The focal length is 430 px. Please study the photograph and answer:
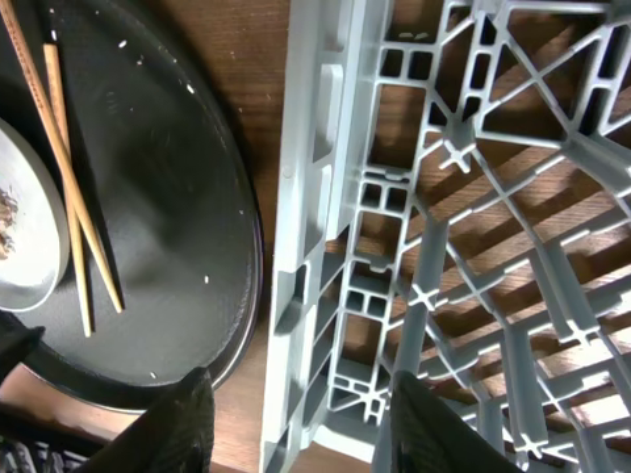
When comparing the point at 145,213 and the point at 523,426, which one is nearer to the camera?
the point at 523,426

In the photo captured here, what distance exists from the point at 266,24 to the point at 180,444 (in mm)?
231

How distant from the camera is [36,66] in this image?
297 millimetres

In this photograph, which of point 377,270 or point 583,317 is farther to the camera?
point 377,270

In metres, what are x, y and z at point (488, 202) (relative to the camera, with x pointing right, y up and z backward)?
(0.083, 0.016, -0.209)

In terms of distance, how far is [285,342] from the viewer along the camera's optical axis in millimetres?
184

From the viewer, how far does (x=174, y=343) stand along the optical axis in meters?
0.35

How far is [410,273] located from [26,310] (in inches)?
13.44

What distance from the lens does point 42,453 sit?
0.47m

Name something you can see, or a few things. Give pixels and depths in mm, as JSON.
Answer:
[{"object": "large square grey plastic rack", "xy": [509, 197], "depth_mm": 206}]

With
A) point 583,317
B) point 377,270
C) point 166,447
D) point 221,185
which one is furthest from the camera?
point 221,185

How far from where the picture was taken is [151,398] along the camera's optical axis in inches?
14.75

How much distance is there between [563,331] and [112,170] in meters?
0.30

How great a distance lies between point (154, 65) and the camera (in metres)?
0.27

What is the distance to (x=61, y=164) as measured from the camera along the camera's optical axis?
0.31 metres

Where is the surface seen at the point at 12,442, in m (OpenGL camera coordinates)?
(-0.345, -0.234, -0.465)

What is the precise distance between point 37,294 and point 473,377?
0.37 m

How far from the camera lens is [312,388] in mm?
268
